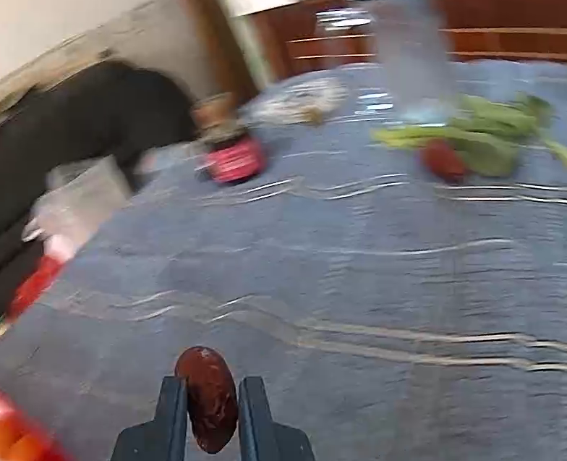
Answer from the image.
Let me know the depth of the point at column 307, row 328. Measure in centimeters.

26.7 centimeters

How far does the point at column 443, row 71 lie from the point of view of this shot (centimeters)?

38.8 centimeters

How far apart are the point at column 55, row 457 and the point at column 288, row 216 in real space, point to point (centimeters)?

25.9 centimeters

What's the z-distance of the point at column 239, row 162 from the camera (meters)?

0.451 meters

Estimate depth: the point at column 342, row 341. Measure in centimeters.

25.2 centimeters

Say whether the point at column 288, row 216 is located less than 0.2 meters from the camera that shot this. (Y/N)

N

